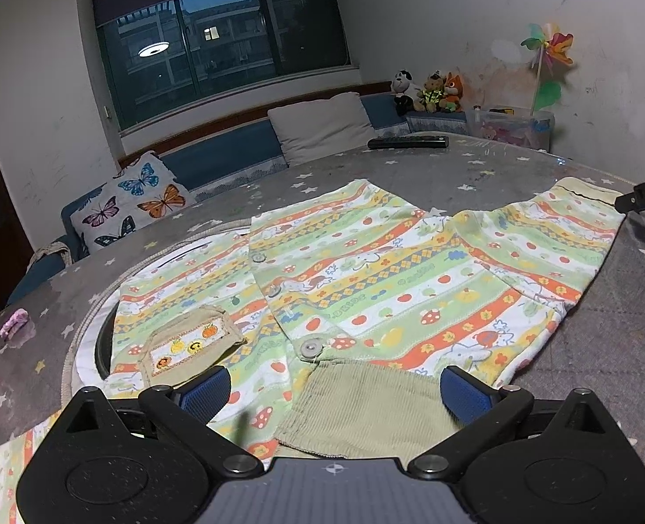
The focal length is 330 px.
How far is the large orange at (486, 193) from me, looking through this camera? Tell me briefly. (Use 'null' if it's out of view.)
null
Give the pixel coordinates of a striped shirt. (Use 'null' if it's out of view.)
(378, 289)
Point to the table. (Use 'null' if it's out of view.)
(488, 175)
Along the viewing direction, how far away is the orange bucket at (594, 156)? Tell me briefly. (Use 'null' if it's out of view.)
null
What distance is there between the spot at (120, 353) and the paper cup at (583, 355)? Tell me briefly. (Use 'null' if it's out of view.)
null
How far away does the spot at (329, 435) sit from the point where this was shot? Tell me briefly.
Somewhere near 0.124 m.
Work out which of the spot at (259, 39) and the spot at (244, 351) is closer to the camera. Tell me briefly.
The spot at (244, 351) is closest.
